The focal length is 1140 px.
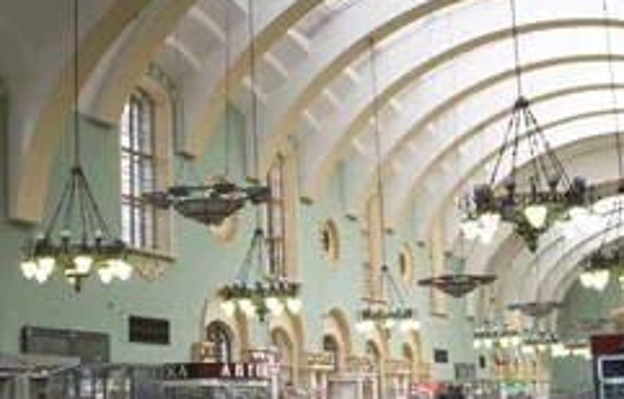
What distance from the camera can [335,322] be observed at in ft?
130

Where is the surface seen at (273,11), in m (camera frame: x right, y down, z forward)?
(-0.97, -4.56, 27.77)

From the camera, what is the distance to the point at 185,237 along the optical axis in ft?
104

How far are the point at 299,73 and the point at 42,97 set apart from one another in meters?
9.64

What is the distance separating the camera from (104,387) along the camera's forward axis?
18411mm

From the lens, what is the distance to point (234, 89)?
3240 cm

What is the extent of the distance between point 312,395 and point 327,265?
5.94m

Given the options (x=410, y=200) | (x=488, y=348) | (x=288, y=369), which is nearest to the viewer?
(x=288, y=369)

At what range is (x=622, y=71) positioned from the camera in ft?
127

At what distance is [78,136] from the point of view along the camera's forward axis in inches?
1052

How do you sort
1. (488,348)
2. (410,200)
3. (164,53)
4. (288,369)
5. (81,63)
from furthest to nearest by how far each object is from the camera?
(488,348)
(410,200)
(288,369)
(164,53)
(81,63)

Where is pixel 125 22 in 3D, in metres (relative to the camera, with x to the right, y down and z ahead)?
(-4.04, -3.85, 24.37)

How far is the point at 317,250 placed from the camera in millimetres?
38028

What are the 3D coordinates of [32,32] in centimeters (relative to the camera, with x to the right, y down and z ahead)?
(-640, -385, 2554)

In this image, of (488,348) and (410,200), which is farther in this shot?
(488,348)

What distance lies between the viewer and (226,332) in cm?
3373

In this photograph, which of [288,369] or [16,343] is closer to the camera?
[16,343]

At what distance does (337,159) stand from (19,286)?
53.2 feet

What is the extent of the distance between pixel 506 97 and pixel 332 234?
7.99 m

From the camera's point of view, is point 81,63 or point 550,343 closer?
point 81,63

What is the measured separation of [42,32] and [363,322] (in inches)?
558

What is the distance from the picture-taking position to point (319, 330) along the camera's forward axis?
37.9 metres

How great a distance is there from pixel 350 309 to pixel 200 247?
9446mm
